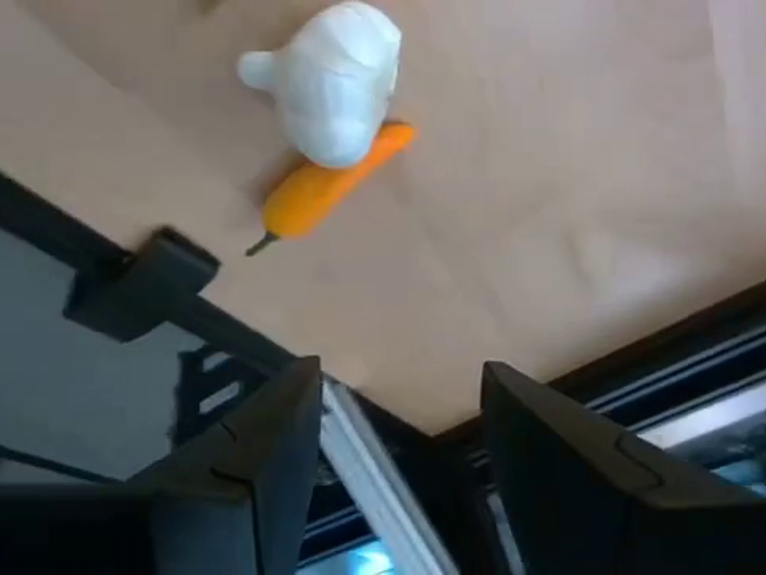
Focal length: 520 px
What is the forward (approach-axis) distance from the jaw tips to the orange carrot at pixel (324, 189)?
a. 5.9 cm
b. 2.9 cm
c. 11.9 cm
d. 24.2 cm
a.
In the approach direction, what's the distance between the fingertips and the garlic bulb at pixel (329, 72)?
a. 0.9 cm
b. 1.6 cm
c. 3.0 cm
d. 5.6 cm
c.
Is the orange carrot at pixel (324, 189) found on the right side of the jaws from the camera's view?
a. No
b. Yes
a.
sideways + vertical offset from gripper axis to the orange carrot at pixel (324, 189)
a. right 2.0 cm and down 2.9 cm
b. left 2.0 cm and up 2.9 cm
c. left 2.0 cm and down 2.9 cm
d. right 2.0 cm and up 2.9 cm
b.
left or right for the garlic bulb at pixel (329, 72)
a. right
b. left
b.
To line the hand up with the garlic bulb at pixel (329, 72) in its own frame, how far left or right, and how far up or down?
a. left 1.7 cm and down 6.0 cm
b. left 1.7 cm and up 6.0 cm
b.
